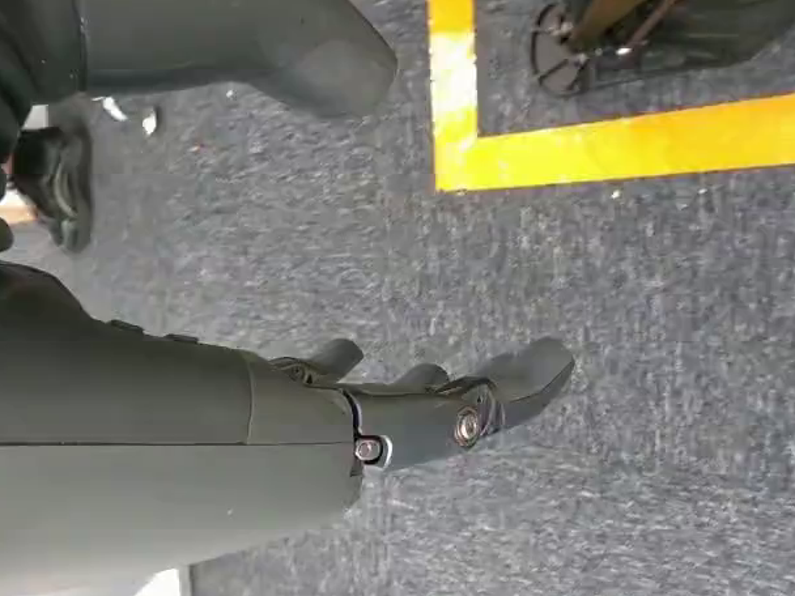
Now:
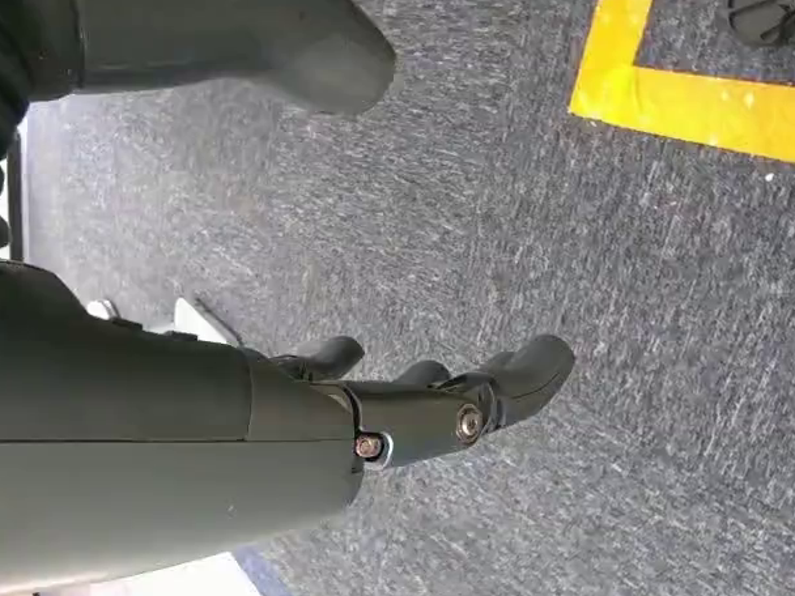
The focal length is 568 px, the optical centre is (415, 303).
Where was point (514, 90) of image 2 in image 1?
[385, 185]
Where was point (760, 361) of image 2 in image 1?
[668, 348]
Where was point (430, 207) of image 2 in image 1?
[339, 309]
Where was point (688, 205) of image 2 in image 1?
[562, 237]
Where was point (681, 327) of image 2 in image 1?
[594, 342]
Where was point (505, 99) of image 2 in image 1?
[379, 195]
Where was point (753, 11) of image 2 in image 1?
[555, 72]
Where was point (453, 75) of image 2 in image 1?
[327, 187]
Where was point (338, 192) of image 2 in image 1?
[247, 323]
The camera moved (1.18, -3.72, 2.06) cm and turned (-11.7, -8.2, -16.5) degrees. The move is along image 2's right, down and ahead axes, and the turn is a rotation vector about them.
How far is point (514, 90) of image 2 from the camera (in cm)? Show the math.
Match in image 1: (385, 185)
Lens distortion: small
Corrected for the turn = (385, 185) rotated by (11.7, 8.2, 16.5) degrees = (521, 65)
Shift in y = 65 - 90 = -25 px
Pixels from centre = 65 - 303 = -238 px
Depth = (focal length * move down - pixels from centre * move ahead) / shift = (568 * (-3.72) - (-238) * 2.06) / (-25) = (-2112.96 - (-490.28)) / (-25) = -1622.68 / (-25) = 64.9 cm
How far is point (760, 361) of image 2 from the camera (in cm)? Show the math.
Match in image 1: (668, 348)
Lens distortion: small
Corrected for the turn = (668, 348) rotated by (11.7, 8.2, 16.5) degrees = (761, 319)
Shift in y = 319 - 361 = -42 px
Pixels from centre = 319 - 303 = 16 px
Depth = (focal length * move down - pixels from centre * move ahead) / shift = (568 * (-3.72) - 16 * 2.06) / (-42) = (-2112.96 - 32.96) / (-42) = -2145.92 / (-42) = 51.1 cm
